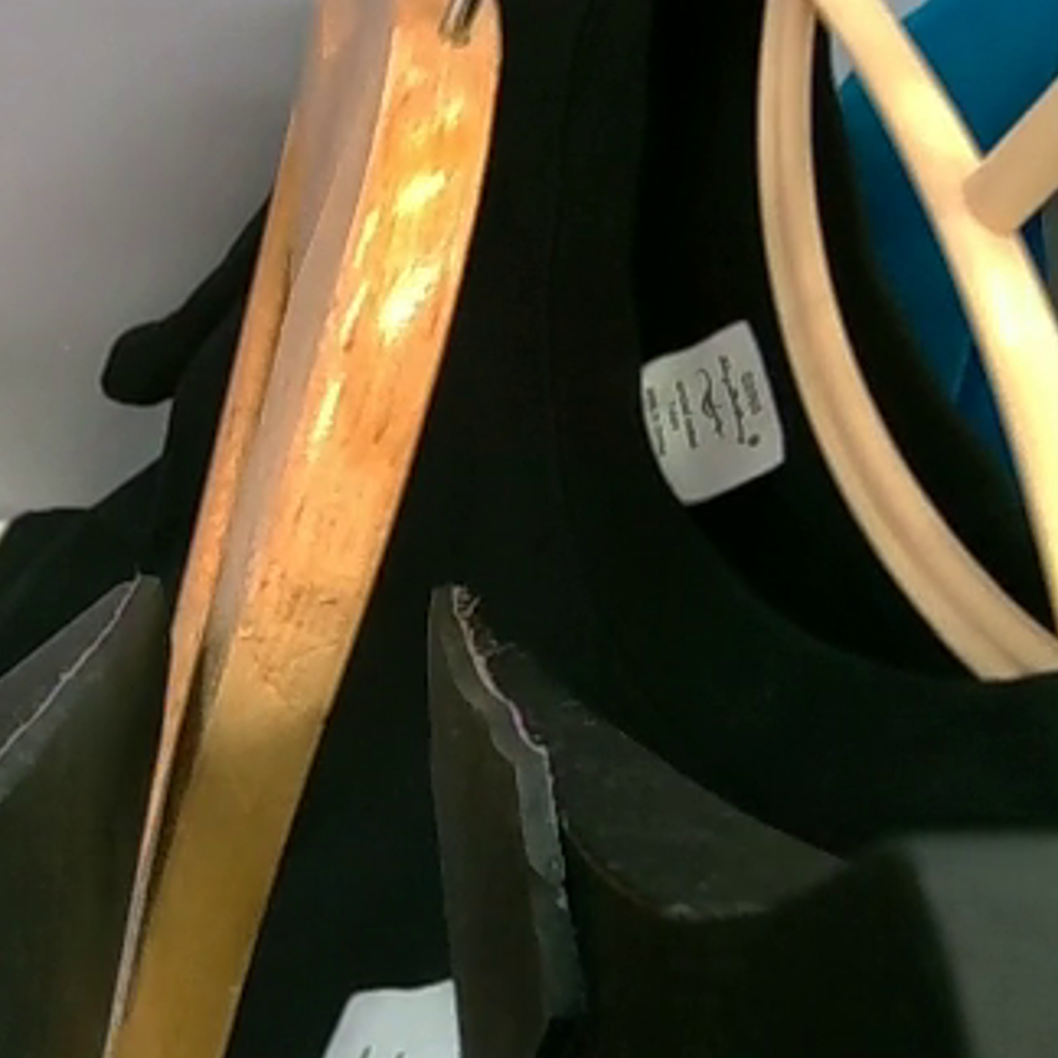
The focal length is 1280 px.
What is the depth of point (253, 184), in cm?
46.8
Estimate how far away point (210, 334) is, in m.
0.431
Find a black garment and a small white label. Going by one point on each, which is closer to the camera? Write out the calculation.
Black garment: at (733, 628), depth ≈ 18.6 cm
Small white label: at (713, 419), depth ≈ 21.8 cm
Comparison: 18.6 < 21.8
Closer: black garment
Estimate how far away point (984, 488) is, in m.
0.161
